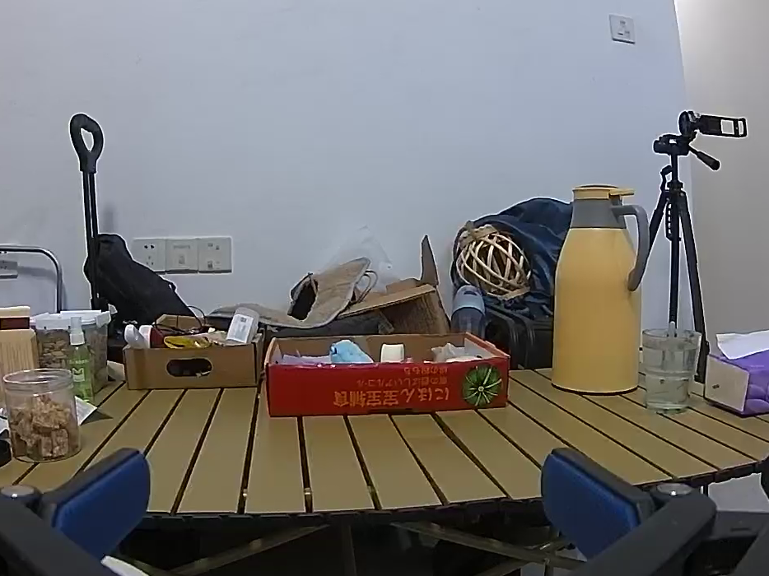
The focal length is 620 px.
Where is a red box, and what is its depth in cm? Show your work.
Position in the image: (410, 387)
Opposite edges: (266, 378), (508, 370)
Apparent size = sqrt((508 - 266)**2 + (378 - 370)**2) = 242 px
True size ~ 32.6 cm
Distance from the camera = focal length * true size / apparent size = 620 * 32.6 / 242 = 83.5 cm
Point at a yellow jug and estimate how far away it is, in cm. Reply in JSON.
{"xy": [598, 279], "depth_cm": 85.4}
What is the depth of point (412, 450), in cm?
67.3
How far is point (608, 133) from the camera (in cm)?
165.2
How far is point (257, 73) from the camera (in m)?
1.53
